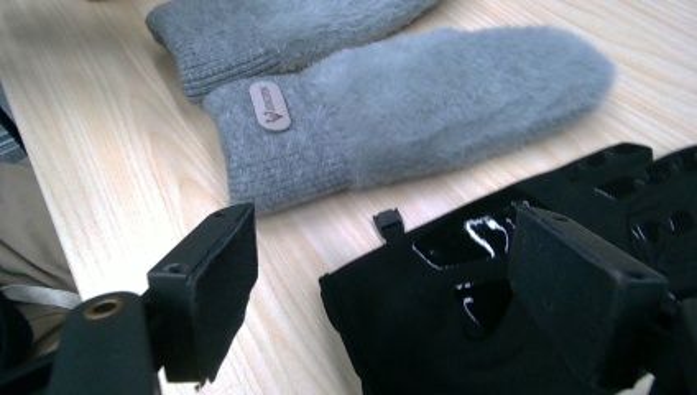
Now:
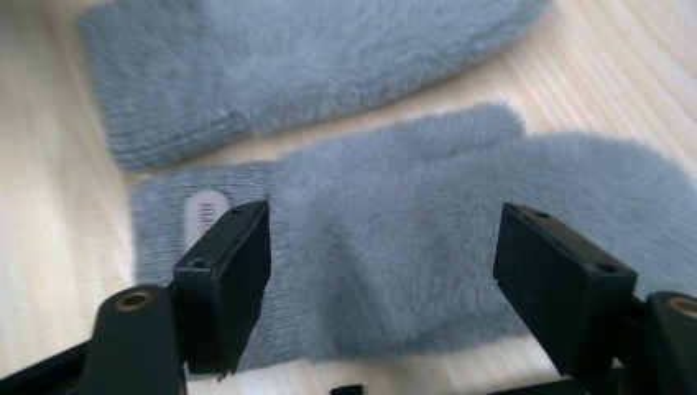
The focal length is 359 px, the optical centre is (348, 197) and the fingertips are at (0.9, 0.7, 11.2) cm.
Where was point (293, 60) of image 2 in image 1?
[304, 13]
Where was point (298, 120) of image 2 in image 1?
[312, 52]
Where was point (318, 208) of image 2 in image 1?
[340, 82]
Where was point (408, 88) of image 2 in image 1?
[384, 25]
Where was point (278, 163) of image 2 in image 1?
[306, 71]
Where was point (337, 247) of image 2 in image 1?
[358, 99]
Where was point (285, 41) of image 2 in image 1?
[296, 4]
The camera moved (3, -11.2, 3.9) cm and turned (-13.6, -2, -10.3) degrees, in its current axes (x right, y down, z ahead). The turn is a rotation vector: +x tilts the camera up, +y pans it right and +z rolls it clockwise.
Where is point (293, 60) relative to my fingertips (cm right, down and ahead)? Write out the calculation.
Match in image 1: (304, 13)
Lens distortion: small
Corrected for the turn = (304, 13) rotated by (13.6, 2, 10.3) degrees = (358, -116)
Shift in y = -116 - 60 = -176 px
Pixels from centre = -116 - 197 = -313 px
Depth = (focal length * move down - pixels from centre * move ahead) / shift = (359 * (-11.2) - (-313) * 3.9) / (-176) = (-4020.8 - (-1220.7)) / (-176) = -2800.1 / (-176) = 15.9 cm
Right of the camera = (x - centre x) * depth / focal length = (293 - 348) * 15.9 / 359 = -2.4 cm
Down from the camera = (y - centre y) * depth / focal length = (60 - 197) * 15.9 / 359 = -6.1 cm
From the fingertips = (right, down, depth) - fingertips = (-2.4, -6.1, 15.9) - (0.9, 0.7, 11.2) = (-3.3, -6.8, 4.7) cm
Between the fingers? no
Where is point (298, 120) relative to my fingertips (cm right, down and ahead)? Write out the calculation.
Match in image 1: (312, 52)
Lens distortion: small
Corrected for the turn = (312, 52) rotated by (13.6, 2, 10.3) degrees = (359, -63)
Shift in y = -63 - 120 = -183 px
Pixels from centre = -63 - 197 = -260 px
Depth = (focal length * move down - pixels from centre * move ahead) / shift = (359 * (-11.2) - (-260) * 3.9) / (-183) = (-4020.8 - (-1014)) / (-183) = -3006.8 / (-183) = 16.4 cm
Right of the camera = (x - centre x) * depth / focal length = (298 - 348) * 16.4 / 359 = -2.3 cm
Down from the camera = (y - centre y) * depth / focal length = (120 - 197) * 16.4 / 359 = -3.5 cm
From the fingertips = (right, down, depth) - fingertips = (-2.3, -3.5, 16.4) - (0.9, 0.7, 11.2) = (-3.2, -4.2, 5.2) cm
Between the fingers? no
